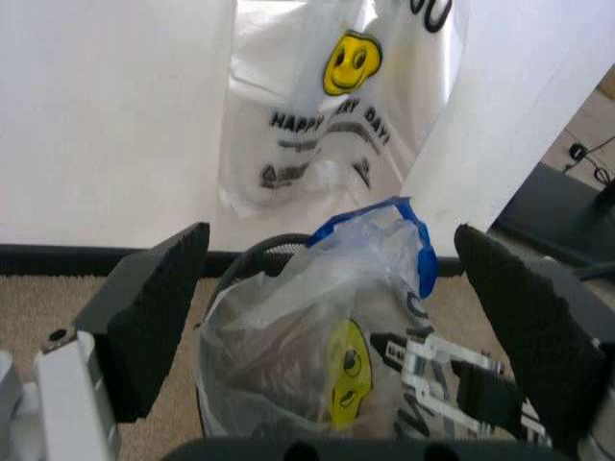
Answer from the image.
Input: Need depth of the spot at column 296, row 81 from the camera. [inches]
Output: Depth: 14.3in.
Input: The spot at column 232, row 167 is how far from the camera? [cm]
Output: Depth: 41.0cm.
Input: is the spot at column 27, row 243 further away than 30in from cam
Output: No
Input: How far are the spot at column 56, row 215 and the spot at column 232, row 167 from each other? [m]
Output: About 0.266m.
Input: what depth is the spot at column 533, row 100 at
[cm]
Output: Close to 53.9cm.
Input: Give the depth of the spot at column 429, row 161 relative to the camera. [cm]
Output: Around 55.9cm.
